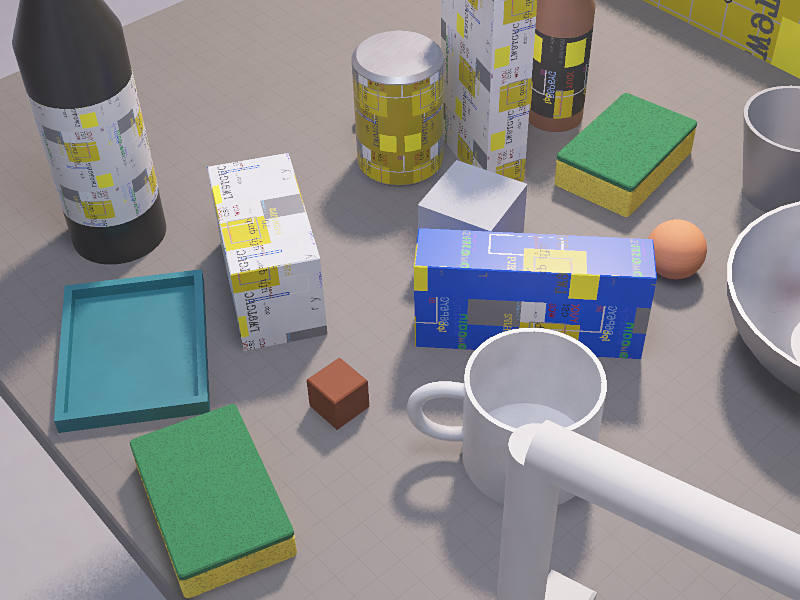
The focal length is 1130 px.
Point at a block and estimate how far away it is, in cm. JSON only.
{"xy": [338, 393], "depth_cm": 76.2}
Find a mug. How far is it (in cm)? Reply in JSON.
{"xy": [516, 397], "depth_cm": 78.1}
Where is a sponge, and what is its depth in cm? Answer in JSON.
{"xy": [213, 500], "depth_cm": 70.6}
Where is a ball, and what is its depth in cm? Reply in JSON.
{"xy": [678, 249], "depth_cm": 84.2}
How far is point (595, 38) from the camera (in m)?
1.112
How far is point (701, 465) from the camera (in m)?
0.751
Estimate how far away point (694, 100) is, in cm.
103.6
